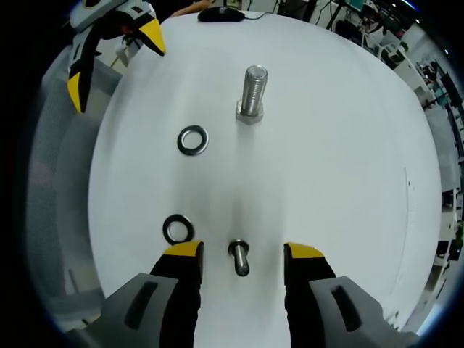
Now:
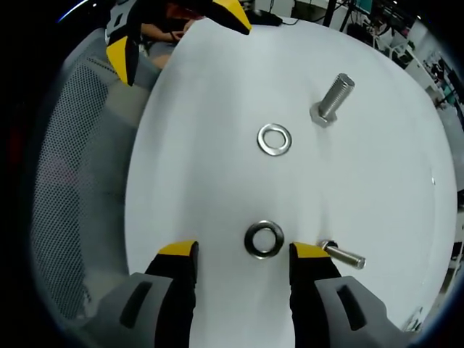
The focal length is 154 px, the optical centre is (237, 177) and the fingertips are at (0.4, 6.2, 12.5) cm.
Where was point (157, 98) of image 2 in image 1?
[115, 103]
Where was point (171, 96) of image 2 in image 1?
[123, 102]
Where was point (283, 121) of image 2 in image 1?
[205, 121]
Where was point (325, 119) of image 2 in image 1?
[248, 116]
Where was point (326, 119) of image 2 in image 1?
[249, 116]
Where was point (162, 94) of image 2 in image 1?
[119, 99]
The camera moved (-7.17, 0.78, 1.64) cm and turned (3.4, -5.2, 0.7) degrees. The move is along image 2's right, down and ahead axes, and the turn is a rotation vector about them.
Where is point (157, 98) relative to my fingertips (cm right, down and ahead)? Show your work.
Same point in image 1: (115, 103)
Lens distortion: too large to triangulate
Depth ≈ 17.7 cm
Right of the camera ≈ -11.4 cm
Down from the camera ≈ -11.2 cm
Offset = (right, down, depth) − fingertips = (-11.4, -11.2, 17.7) − (0.4, 6.2, 12.5) = (-11.8, -17.4, 5.2) cm
Is that point where the fingertips would close? no
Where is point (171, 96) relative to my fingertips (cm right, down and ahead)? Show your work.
Same point in image 1: (123, 102)
Lens distortion: too large to triangulate
Depth ≈ 17.5 cm
Right of the camera ≈ -9.0 cm
Down from the camera ≈ -11.1 cm
Offset = (right, down, depth) − fingertips = (-9.0, -11.1, 17.5) − (0.4, 6.2, 12.5) = (-9.4, -17.3, 5.0) cm
Is that point where the fingertips would close? no
